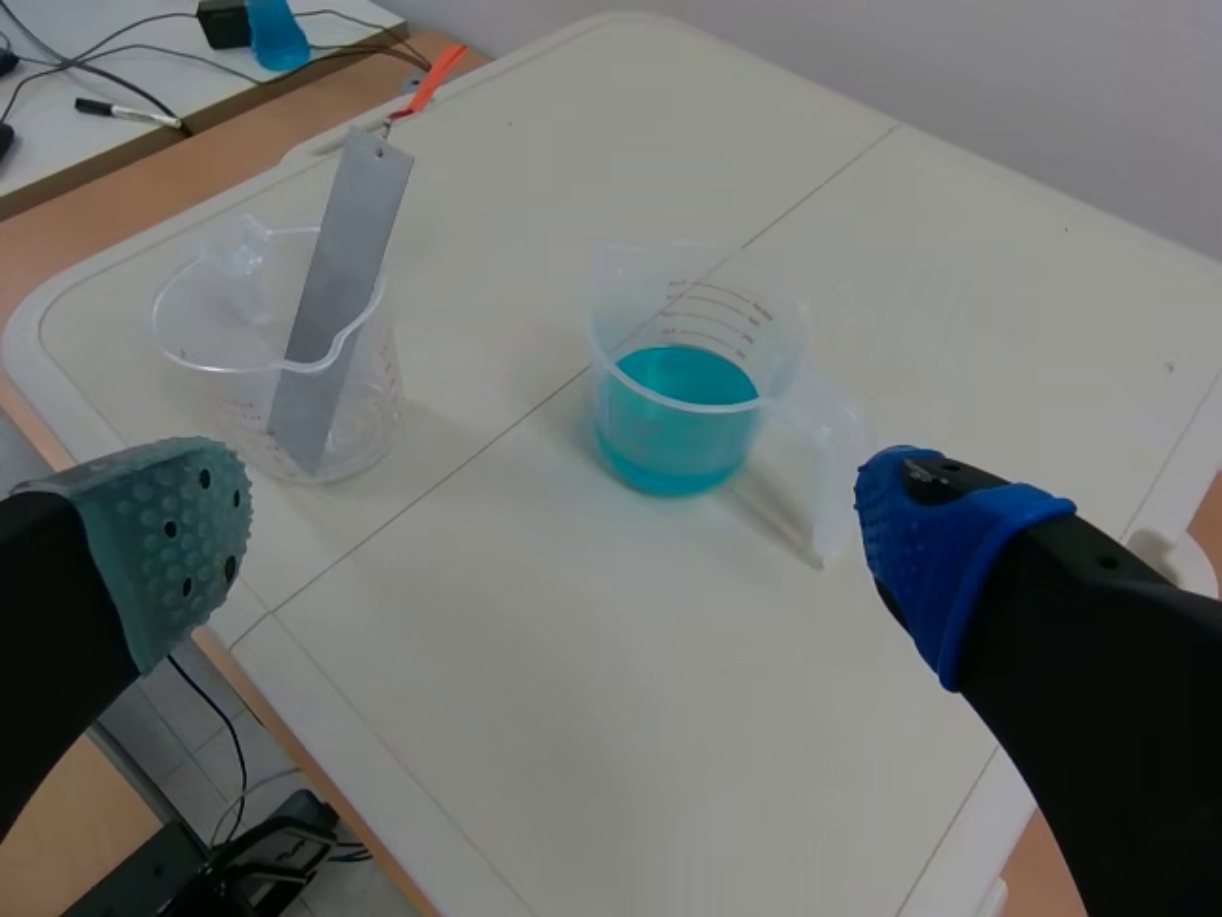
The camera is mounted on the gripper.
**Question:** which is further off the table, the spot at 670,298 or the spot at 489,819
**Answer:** the spot at 670,298

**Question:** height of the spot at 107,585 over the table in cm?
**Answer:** 22.0 centimetres

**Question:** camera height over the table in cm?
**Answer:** 30.1 centimetres

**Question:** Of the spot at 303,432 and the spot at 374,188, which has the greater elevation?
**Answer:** the spot at 374,188

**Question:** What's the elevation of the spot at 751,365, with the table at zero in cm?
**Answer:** 4.0 centimetres

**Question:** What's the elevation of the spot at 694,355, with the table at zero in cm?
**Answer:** 3.0 centimetres

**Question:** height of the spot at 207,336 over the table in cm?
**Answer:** 5.9 centimetres

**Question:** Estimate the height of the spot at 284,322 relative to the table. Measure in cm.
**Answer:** 3.8 centimetres

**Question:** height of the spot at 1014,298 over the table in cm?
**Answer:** 0.0 centimetres

